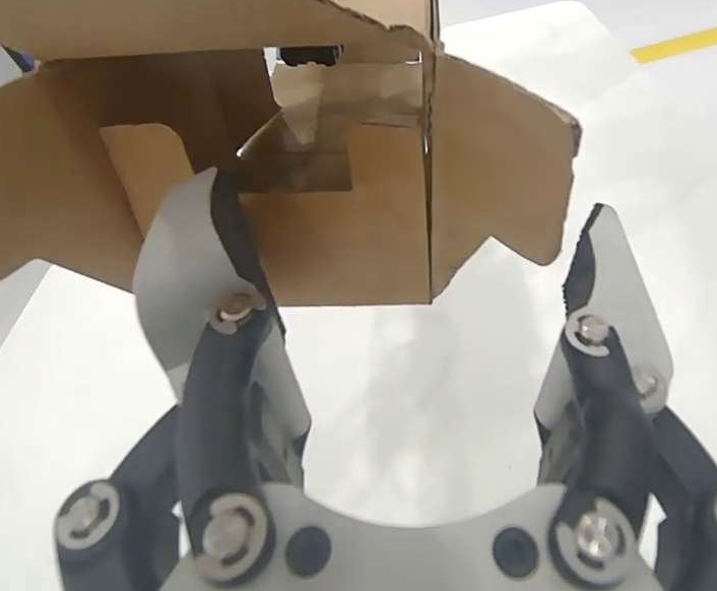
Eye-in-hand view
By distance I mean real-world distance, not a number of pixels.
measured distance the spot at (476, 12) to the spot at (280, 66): 209 centimetres
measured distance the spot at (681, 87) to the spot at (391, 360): 144 centimetres
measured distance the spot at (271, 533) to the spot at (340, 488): 22 centimetres
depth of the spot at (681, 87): 123 centimetres
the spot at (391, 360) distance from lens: 31 centimetres
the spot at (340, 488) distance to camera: 27 centimetres
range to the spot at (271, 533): 7 centimetres
